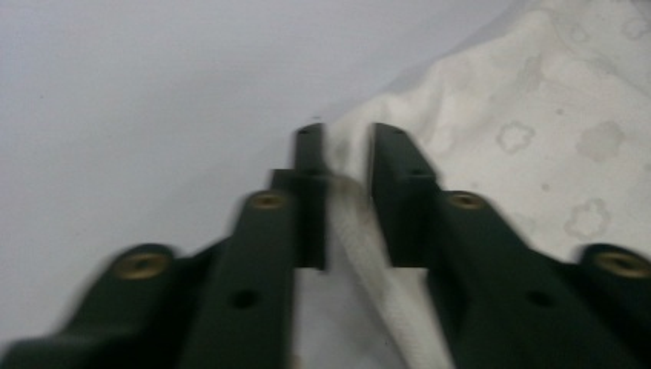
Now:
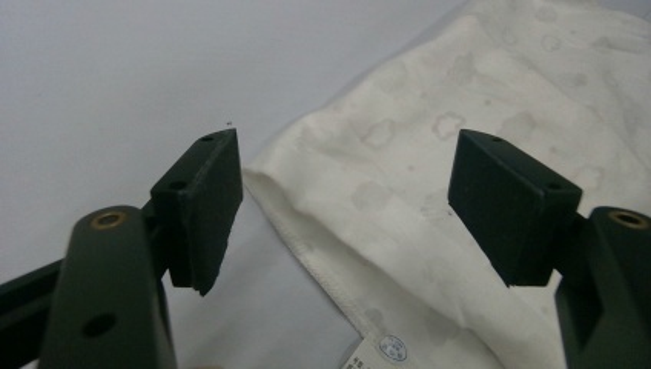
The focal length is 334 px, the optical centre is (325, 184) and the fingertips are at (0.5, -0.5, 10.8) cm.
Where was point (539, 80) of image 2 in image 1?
[622, 86]
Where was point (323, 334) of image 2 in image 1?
out of view
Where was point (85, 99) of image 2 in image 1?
[94, 101]
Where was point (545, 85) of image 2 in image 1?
[630, 91]
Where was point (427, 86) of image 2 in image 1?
[496, 89]
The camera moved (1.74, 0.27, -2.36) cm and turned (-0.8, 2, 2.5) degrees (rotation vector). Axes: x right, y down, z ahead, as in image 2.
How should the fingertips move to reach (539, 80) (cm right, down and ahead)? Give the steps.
In image 1: (622, 86)
Lens distortion: small
Corrected for the turn = (622, 86) rotated by (0.8, -2, -2.5) degrees = (598, 72)
Parallax in x = 598 − 539 = 59 px
Pixels from centre = 598 − 325 = 273 px
Depth = (focal length × move right − pixels from centre × move ahead) ÷ parallax = (334 × 1.74 − 273 × (-2.36)) ÷ 59 = (581.16 − (-644.28)) ÷ 59 = 1225.44 ÷ 59 = 20.8 cm
Right of the camera = (x − centre x) × depth ÷ focal length = (539 − 325) × 20.8 ÷ 334 = 13.3 cm
Down from the camera = (y − centre y) × depth ÷ focal length = (80 − 184) × 20.8 ÷ 334 = -6.5 cm
From the fingertips = (right, down, depth) − fingertips = (13.3, -6.5, 20.8) − (0.5, -0.5, 10.8) = (12.8, -6.0, 10.0) cm
If I closed now, would that point be between the fingertips? no
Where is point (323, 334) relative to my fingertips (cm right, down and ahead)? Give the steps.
In image 1: out of view, so can't triangulate
Depth by eye ≈ 13.3 cm
Right of the camera = (x − centre x) × depth ÷ focal length = (323 − 325) × 13.3 ÷ 334 = -0.1 cm
Down from the camera = (y − centre y) × depth ÷ focal length = (334 − 184) × 13.3 ÷ 334 = 6.0 cm
From the fingertips = (right, down, depth) − fingertips = (-0.1, 6.0, 13.3) − (0.5, -0.5, 10.8) = (-0.6, 6.5, 2.5) cm
If I closed now, would that point be between the fingertips? no
